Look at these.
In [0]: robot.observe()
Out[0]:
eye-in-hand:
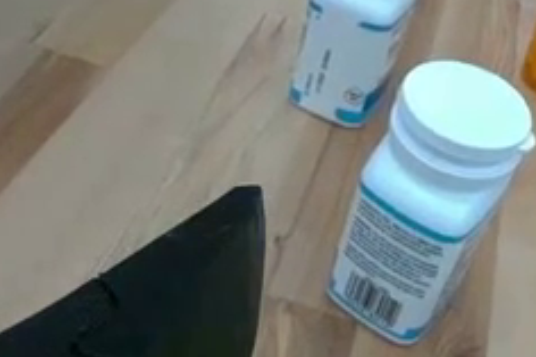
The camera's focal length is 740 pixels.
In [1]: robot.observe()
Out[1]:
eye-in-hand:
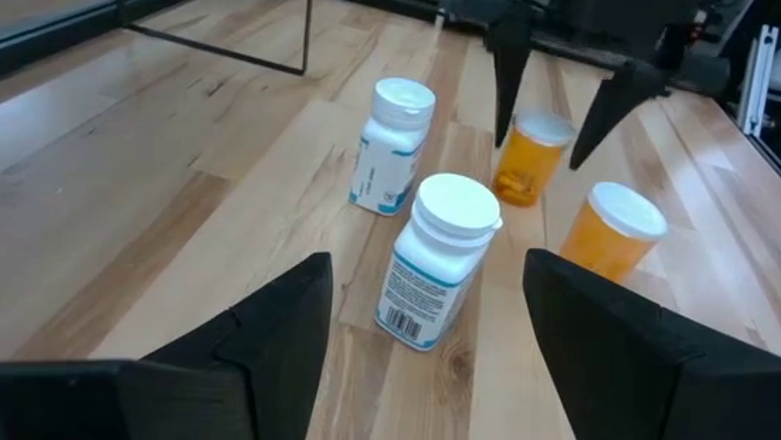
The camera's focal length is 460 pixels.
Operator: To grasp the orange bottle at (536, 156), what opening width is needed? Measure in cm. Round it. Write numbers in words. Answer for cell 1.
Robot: Four centimetres
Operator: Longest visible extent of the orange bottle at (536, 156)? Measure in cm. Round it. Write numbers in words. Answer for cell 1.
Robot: Eight centimetres
